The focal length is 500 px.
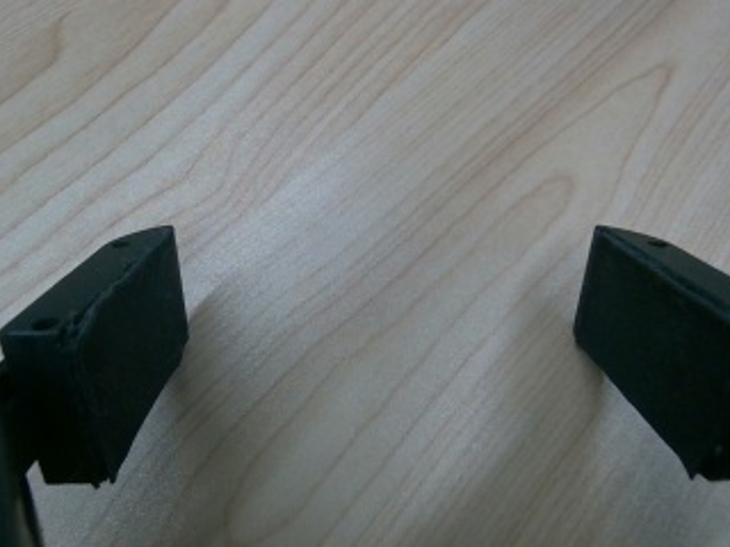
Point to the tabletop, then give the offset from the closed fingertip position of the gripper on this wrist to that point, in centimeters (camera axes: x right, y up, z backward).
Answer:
[382, 172], offset (0.2, 2.0, -1.3)

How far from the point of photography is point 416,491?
0.095m

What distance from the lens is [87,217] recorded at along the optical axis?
0.113 metres

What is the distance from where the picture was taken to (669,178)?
0.405 feet

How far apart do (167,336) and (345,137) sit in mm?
67

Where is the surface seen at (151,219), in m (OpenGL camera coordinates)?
(-0.050, 0.012, -0.113)

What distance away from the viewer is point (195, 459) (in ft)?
0.312

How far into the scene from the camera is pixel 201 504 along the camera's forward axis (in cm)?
9.2

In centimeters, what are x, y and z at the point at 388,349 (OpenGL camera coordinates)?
(0.5, -1.6, -10.5)

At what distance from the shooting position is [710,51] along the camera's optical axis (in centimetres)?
14.0

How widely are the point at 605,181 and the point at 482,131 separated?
32 mm

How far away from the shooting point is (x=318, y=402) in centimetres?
10.0

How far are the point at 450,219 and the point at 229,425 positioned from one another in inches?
2.61

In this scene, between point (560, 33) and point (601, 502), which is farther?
point (560, 33)

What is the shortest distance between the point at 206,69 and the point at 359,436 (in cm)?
10.1

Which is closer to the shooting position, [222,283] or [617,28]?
[222,283]

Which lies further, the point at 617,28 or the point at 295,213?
the point at 617,28

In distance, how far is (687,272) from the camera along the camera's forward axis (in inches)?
2.72
